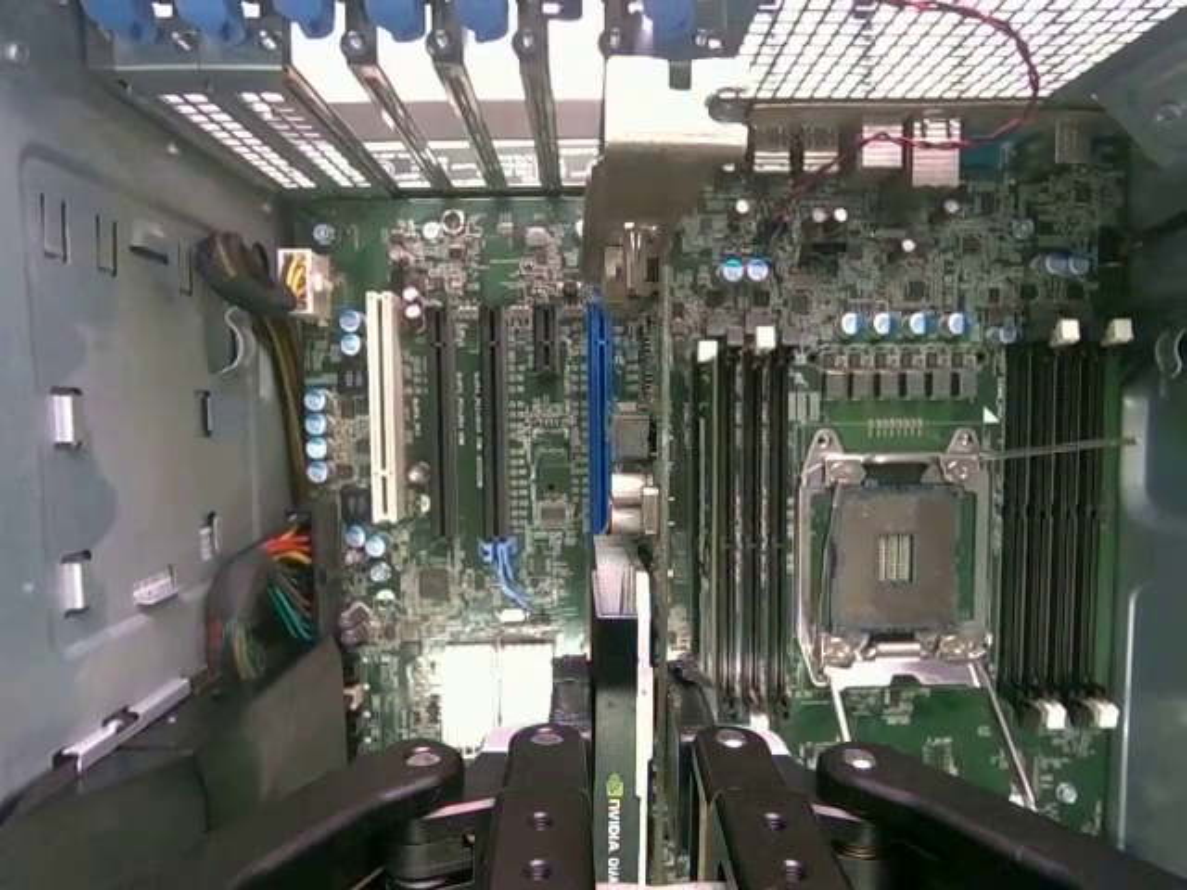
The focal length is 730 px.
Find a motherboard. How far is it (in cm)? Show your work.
Location: (863, 384)
Edge pixels: (317, 491), (1114, 482)
Size in the image = √((1114 - 317)² + (491 - 482)²) = 797 px
True size ≈ 31.6 cm
Depth = focal length · true size / size in the image = 730 · 31.6 / 797 = 28.9 cm
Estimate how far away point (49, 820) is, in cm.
15.0
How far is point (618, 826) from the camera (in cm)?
12.8
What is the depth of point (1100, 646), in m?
0.292
